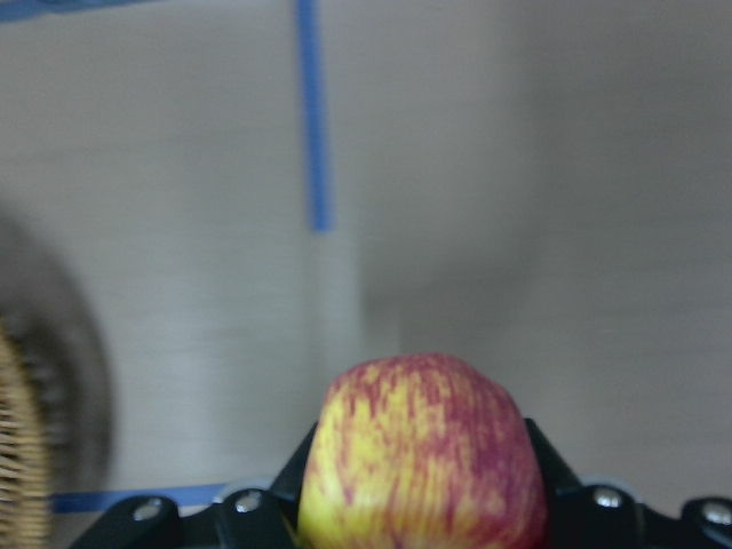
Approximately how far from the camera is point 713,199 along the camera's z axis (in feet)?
0.78

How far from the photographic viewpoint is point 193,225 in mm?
254

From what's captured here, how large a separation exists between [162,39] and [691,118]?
9.46 inches

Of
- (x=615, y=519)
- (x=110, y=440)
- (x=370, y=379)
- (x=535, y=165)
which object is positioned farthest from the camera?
(x=110, y=440)

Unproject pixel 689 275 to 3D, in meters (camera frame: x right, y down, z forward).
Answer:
(0.143, 0.001, 0.243)

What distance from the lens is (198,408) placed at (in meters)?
0.26

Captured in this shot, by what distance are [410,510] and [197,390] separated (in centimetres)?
18.6

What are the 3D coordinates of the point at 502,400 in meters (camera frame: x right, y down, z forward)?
(0.030, 0.030, 0.125)

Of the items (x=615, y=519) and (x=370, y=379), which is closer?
(x=615, y=519)

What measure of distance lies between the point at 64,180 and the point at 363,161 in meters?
0.14

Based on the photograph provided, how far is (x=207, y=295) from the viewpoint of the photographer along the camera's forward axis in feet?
0.84

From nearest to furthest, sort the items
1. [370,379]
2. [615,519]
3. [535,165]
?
[615,519] < [370,379] < [535,165]

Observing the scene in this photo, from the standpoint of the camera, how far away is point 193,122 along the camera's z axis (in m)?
0.25

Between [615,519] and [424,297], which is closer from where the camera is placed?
[615,519]

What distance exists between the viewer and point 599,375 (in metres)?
0.25

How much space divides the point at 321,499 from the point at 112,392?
0.20m

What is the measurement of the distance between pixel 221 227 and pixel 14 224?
0.10 m

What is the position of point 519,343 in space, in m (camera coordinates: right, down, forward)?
(0.068, 0.033, 0.251)

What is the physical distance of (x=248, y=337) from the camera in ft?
0.85

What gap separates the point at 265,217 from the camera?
0.826 ft

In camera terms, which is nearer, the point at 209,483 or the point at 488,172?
the point at 488,172

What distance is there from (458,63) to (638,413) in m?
0.18

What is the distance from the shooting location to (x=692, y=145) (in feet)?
0.78
